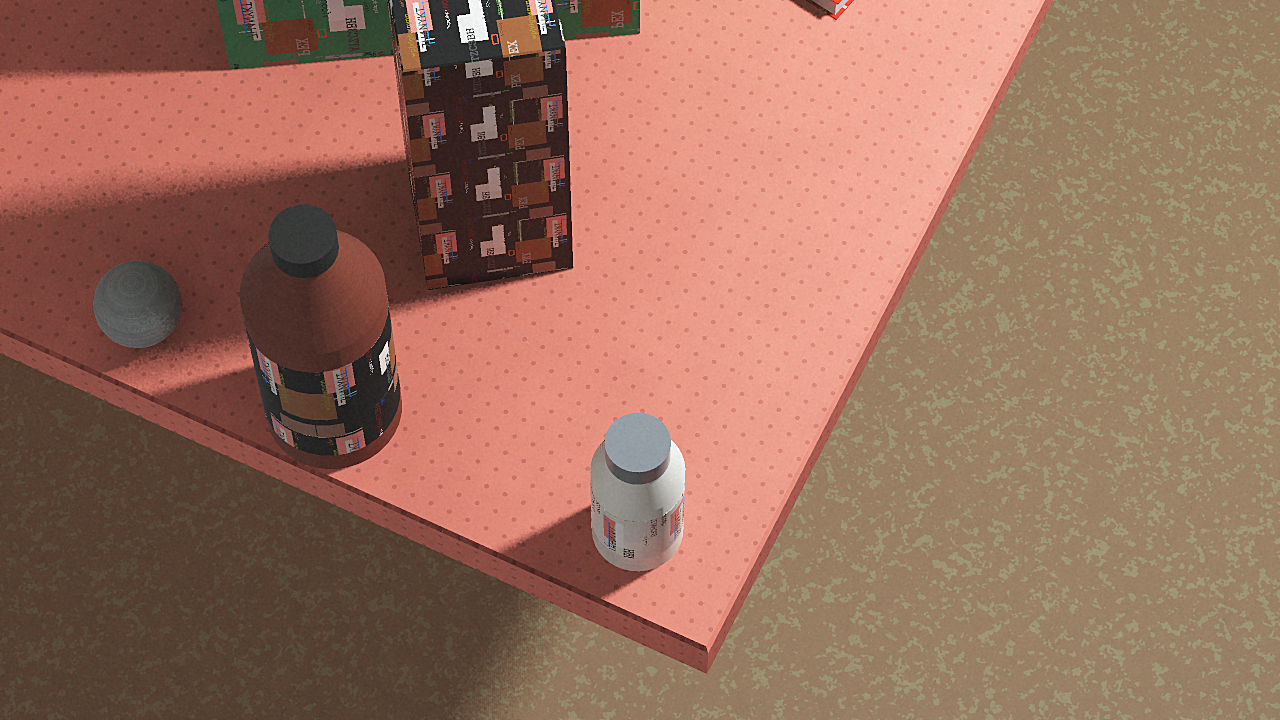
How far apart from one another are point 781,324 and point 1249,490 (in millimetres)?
740

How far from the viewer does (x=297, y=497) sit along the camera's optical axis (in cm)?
223.2

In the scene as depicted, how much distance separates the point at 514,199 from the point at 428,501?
0.493 ft

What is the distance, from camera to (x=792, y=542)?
221.7 centimetres

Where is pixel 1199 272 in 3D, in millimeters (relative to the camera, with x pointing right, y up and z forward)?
(400, 63, 2315)

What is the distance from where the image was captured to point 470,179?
1.515 m

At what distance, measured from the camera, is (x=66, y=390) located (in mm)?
2269

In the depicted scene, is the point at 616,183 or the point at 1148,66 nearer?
the point at 616,183

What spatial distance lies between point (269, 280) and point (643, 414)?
0.586 feet

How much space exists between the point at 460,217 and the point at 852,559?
0.735 metres

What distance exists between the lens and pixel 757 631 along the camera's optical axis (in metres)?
2.186

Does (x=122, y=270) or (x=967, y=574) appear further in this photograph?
(x=967, y=574)

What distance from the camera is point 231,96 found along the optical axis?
1654 mm

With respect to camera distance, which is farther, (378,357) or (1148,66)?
(1148,66)

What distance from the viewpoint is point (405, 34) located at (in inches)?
56.39

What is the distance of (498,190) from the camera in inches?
60.16

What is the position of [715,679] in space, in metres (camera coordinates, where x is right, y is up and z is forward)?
(0.051, -0.214, 2.170)
